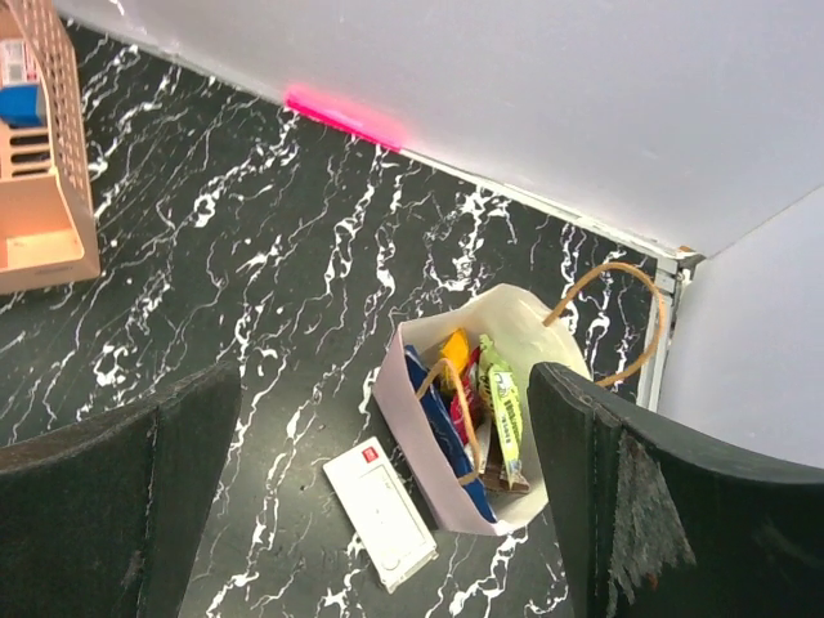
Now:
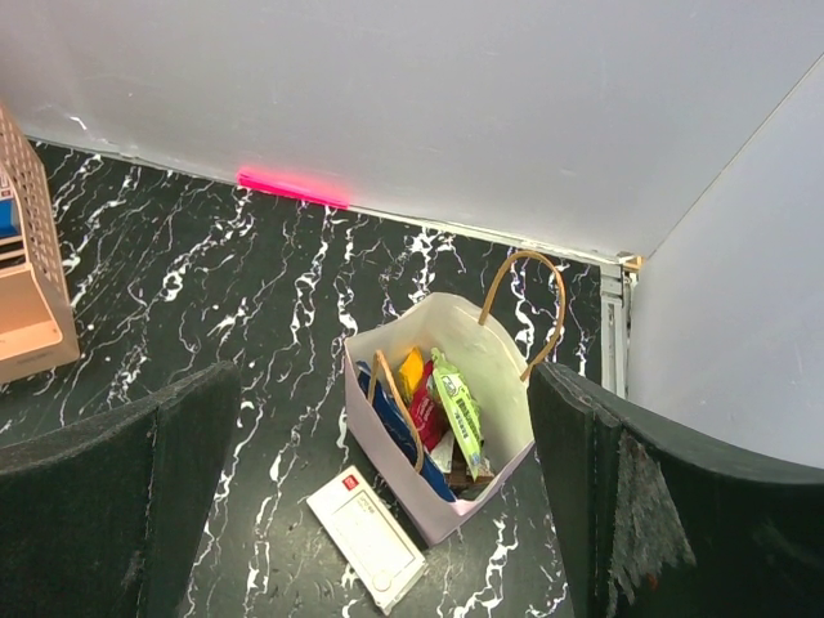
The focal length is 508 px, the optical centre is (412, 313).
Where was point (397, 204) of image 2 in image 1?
[454, 155]
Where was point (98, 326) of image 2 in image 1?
[122, 243]
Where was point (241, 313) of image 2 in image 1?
[274, 252]
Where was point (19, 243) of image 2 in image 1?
[44, 138]
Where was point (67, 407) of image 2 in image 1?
[83, 327]
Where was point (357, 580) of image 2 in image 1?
[362, 550]
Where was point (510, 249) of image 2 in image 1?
[566, 225]
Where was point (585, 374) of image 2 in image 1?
[622, 373]
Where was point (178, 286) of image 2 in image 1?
[210, 212]
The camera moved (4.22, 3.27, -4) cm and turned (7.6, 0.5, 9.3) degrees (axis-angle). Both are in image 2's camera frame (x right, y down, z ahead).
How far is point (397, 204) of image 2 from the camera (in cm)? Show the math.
Match in image 1: (454, 155)
Lens distortion: small
Corrected for the turn = (454, 155) rotated by (-7.6, -0.5, -9.3) degrees = (428, 222)
Parallax in x = 428 − 397 = 31 px
Pixels from centre = 428 − 412 = 16 px
Depth = (focal length × move right − pixels from centre × move ahead) / parallax = (508 × 4.22 − 16 × (-4)) / 31 = (2143.76 − (-64)) / 31 = 2207.76 / 31 = 71.2 cm
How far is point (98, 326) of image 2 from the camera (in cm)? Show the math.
Match in image 1: (122, 243)
Lens distortion: small
Corrected for the turn = (122, 243) rotated by (-7.6, -0.5, -9.3) degrees = (115, 358)
Parallax in y = 358 − 326 = 32 px
Pixels from centre = 358 − 313 = 45 px
Depth = (focal length × move down − pixels from centre × move ahead) / parallax = (508 × 3.27 − 45 × (-4)) / 32 = (1661.16 − (-180)) / 32 = 1841.16 / 32 = 57.5 cm
